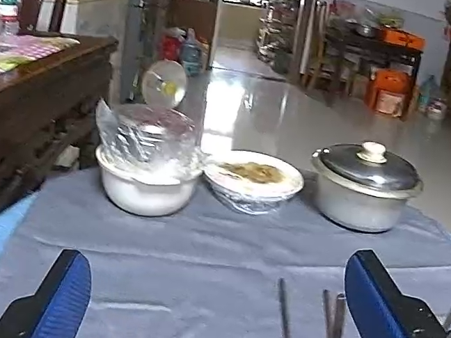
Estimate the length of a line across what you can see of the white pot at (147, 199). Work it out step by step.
Physical size ~ 15.3 cm
Edges: (101, 177), (191, 197)
Apparent size = sqrt((191 - 101)**2 + (197 - 177)**2) = 92 px
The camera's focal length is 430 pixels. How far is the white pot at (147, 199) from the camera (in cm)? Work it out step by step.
Distance from the camera = focal length * physical size / apparent size = 430 * 15.3 / 92 = 71.5 cm
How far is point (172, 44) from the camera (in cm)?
446.4
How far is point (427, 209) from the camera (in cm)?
224.3
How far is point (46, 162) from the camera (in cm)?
81.9
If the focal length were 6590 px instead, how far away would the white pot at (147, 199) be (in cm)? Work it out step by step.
Distance from the camera = focal length * physical size / apparent size = 6590 * 15.3 / 92 = 1095.9 cm
